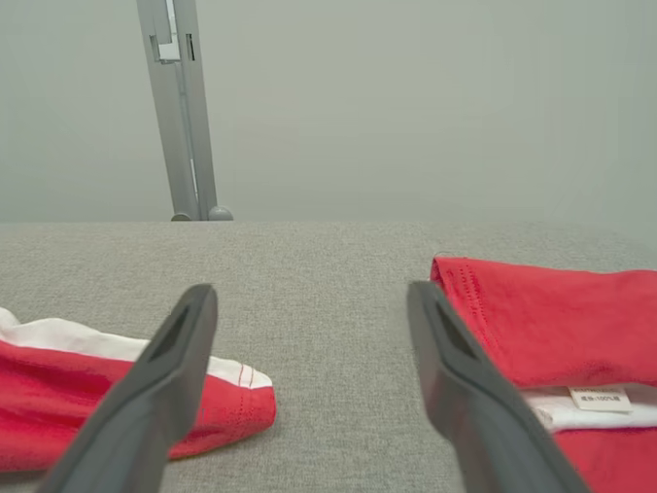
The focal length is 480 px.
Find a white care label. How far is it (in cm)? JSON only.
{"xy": [591, 398], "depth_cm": 22.8}
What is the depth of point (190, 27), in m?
0.652
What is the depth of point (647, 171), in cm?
72.8
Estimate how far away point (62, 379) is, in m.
0.238
